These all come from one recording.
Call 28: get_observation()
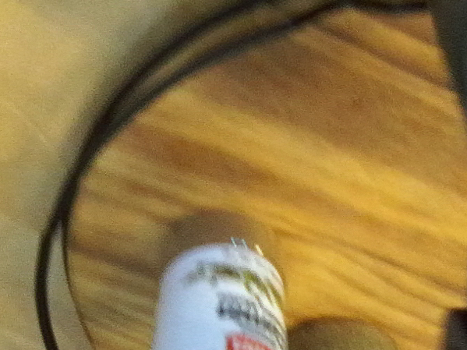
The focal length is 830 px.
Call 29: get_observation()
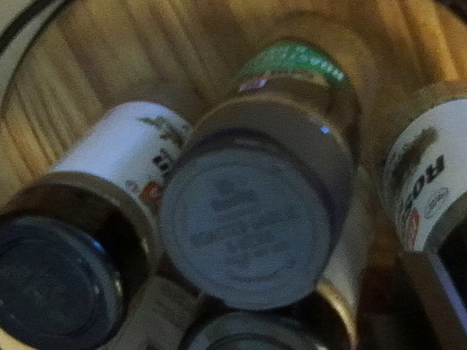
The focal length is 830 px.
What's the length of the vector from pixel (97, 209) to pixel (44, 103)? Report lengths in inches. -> 4.4 in
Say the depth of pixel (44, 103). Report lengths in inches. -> 12.3 in
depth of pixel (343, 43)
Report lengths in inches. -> 10.0 in
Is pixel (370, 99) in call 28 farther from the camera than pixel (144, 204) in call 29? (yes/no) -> yes
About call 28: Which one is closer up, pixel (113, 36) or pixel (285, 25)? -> pixel (285, 25)
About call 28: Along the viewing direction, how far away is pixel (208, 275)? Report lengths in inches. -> 10.2 in
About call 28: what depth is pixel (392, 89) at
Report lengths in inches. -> 10.3 in
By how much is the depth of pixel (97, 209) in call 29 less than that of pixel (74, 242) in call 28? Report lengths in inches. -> 3.2 in
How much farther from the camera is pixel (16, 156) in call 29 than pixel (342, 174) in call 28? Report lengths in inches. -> 1.8 in
